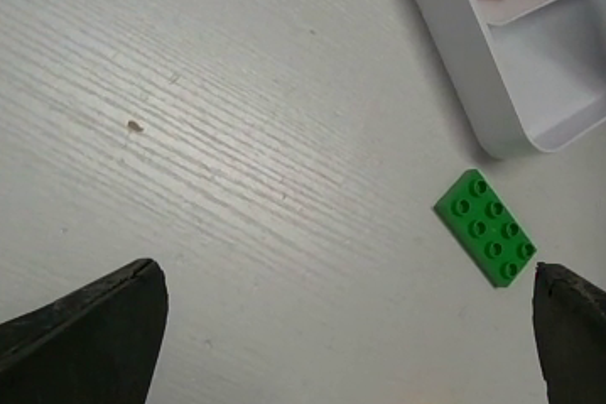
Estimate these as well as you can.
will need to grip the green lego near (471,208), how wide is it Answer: 33 millimeters.
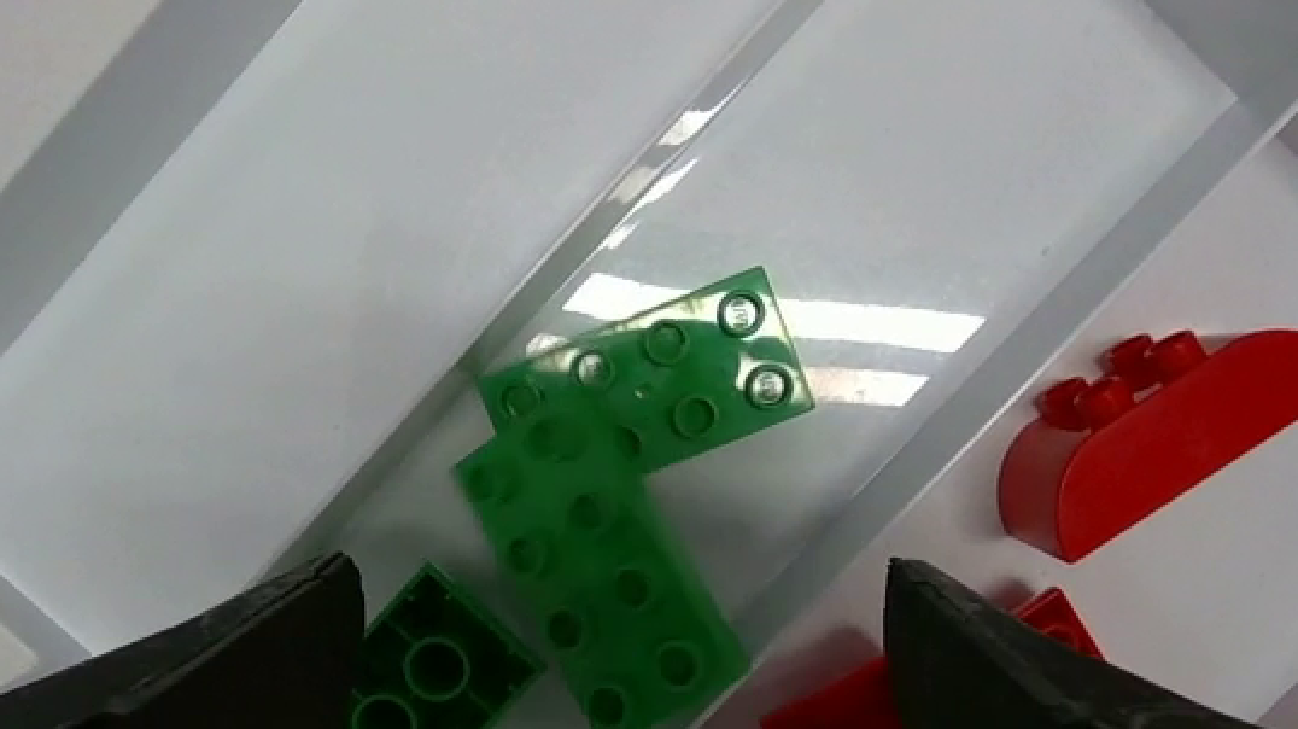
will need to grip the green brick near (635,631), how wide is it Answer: 29 millimeters.
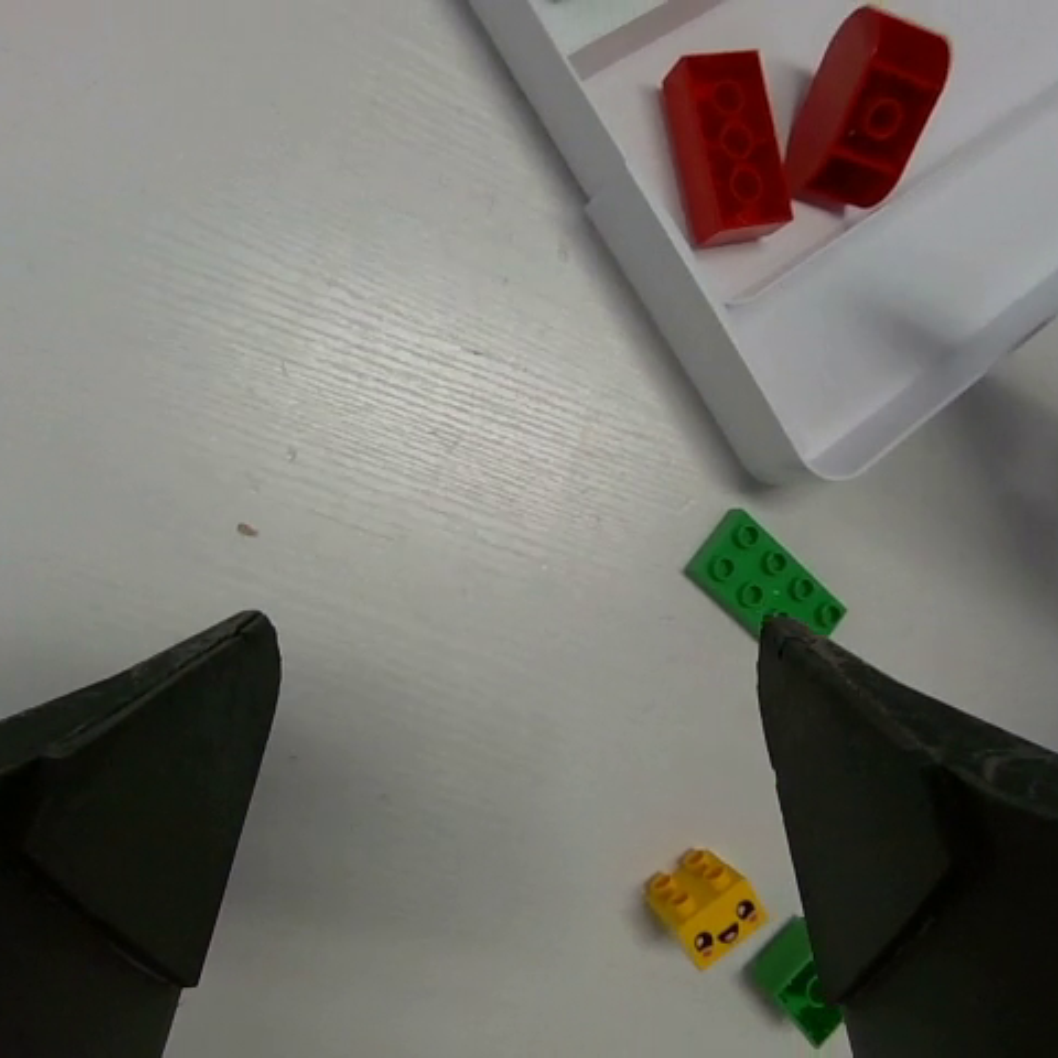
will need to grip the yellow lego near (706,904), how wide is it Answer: 32 millimeters.
